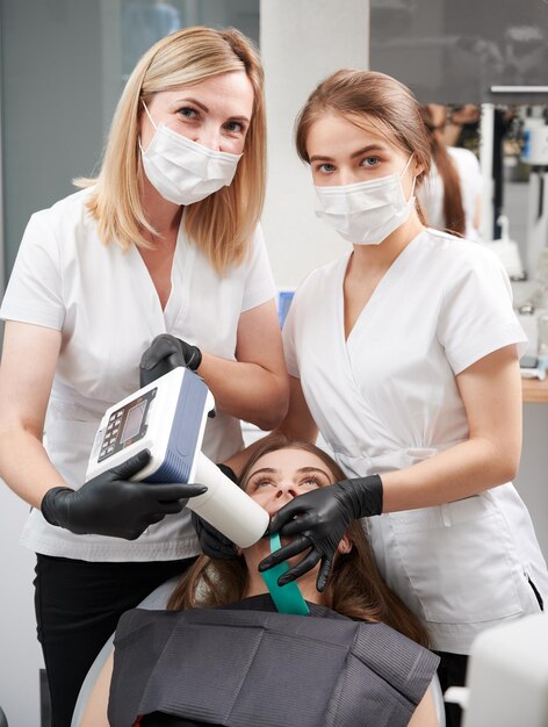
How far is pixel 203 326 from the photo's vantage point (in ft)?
5.83

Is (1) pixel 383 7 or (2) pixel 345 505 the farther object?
(1) pixel 383 7

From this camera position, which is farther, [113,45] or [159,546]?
[113,45]

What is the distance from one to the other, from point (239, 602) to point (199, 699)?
243 millimetres

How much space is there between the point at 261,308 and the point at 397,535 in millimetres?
508

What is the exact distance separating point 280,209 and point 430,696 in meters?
1.85

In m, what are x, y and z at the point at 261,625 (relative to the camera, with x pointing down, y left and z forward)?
(0.44, 0.02, 1.59)

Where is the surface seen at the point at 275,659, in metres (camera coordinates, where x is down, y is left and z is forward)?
(0.47, 0.00, 1.53)

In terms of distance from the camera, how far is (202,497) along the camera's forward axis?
1.45 m

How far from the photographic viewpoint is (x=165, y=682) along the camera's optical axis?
1.54 meters

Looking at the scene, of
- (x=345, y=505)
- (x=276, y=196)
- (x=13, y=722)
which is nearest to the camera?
(x=345, y=505)

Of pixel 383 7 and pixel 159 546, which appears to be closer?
pixel 159 546

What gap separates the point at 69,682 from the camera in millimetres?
1804

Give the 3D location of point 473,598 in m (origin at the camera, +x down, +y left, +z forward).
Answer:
(0.40, -0.34, 1.63)

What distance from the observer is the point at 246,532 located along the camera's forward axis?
1.53 metres

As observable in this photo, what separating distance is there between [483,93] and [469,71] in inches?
3.2

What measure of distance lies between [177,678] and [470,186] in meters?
1.95

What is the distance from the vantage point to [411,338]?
161 centimetres

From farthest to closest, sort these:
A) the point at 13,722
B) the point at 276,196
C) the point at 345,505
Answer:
1. the point at 276,196
2. the point at 13,722
3. the point at 345,505

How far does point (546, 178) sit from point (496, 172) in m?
0.16

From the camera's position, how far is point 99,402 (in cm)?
174

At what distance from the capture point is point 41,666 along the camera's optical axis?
2.54 metres

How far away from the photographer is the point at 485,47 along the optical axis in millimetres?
2951
